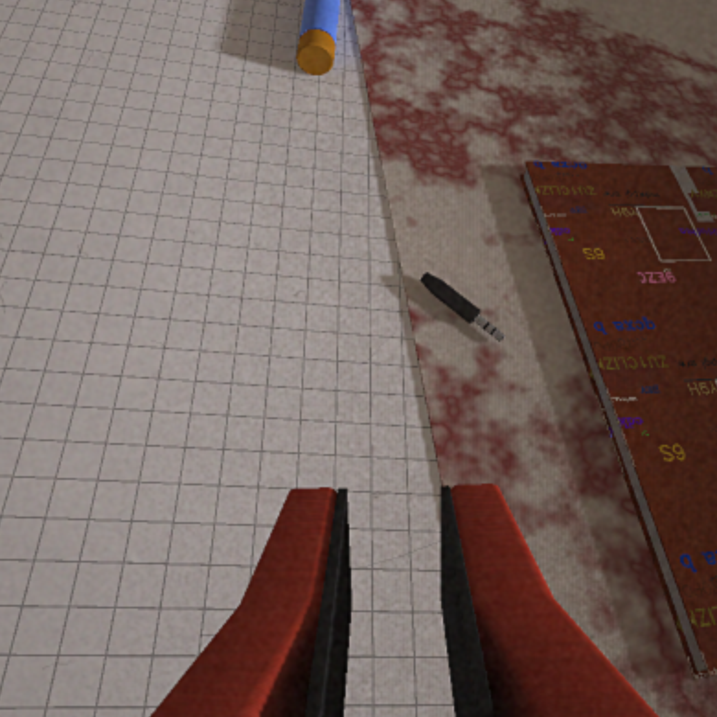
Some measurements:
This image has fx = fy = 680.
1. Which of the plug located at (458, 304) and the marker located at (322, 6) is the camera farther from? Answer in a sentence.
For the plug located at (458, 304) versus the marker located at (322, 6), the deeper object is the marker.
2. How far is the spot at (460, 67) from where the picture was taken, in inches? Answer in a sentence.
Along the camera's viewing axis, the spot at (460, 67) is 14.2 inches out.
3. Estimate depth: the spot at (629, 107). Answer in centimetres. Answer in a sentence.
In camera coordinates, the spot at (629, 107) has a depth of 36.5 centimetres.
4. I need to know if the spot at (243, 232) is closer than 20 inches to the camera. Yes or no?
yes
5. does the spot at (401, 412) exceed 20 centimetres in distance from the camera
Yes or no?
yes
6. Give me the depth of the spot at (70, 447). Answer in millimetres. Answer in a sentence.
The estimated depth of the spot at (70, 447) from the camera is 225 millimetres.
